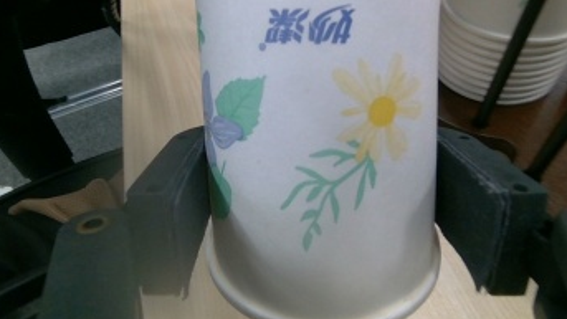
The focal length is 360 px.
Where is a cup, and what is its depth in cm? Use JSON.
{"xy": [319, 136], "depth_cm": 5.8}
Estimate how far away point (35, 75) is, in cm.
141.5
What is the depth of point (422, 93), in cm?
6.3
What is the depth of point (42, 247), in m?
0.27
